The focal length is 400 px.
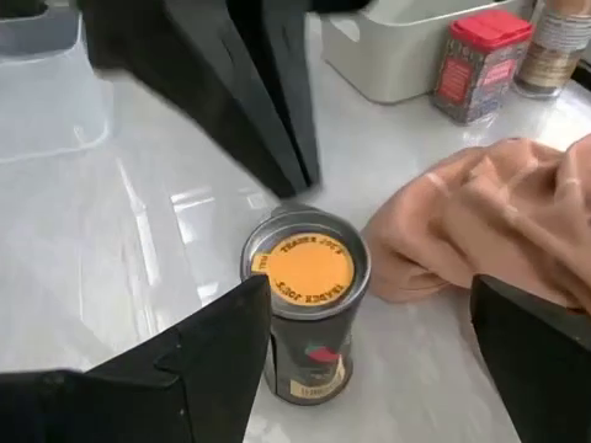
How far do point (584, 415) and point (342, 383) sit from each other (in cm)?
15.8

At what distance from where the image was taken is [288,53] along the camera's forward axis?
0.12 metres

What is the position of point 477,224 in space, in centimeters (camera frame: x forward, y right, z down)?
(22.4, 10.7, 0.2)

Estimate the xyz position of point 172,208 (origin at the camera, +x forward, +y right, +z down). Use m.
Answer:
(0.311, -0.091, -0.010)

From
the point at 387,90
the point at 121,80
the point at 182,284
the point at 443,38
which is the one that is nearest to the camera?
the point at 182,284

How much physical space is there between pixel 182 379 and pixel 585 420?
0.209 feet

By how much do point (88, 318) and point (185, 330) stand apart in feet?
0.70

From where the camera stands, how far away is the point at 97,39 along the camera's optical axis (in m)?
0.12

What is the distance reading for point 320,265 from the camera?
148 millimetres

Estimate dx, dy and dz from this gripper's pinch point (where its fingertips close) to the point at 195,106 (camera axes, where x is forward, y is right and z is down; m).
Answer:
(0.016, -0.052, -0.053)

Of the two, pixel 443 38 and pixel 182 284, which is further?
pixel 443 38

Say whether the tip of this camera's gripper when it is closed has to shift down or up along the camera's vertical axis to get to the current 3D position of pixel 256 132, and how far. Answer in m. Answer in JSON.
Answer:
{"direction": "up", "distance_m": 0.044}

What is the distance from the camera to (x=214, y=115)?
0.12 metres

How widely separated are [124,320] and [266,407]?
0.10 m

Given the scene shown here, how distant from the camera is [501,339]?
0.08m

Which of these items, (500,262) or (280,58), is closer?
(280,58)

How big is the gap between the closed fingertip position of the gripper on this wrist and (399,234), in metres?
0.14

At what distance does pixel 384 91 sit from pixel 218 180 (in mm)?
180

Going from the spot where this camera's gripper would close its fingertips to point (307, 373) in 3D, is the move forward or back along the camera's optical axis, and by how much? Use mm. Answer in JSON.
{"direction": "forward", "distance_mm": 66}

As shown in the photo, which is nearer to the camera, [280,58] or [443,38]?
[280,58]

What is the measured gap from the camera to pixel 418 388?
215 mm

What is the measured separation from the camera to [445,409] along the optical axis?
207mm

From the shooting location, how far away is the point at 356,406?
8.33 inches

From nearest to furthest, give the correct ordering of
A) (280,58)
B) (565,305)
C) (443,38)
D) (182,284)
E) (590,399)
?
(590,399) → (280,58) → (565,305) → (182,284) → (443,38)

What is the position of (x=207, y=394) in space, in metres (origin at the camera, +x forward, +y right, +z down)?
(0.068, -0.014, 0.029)

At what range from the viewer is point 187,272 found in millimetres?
272

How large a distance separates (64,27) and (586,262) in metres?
0.47
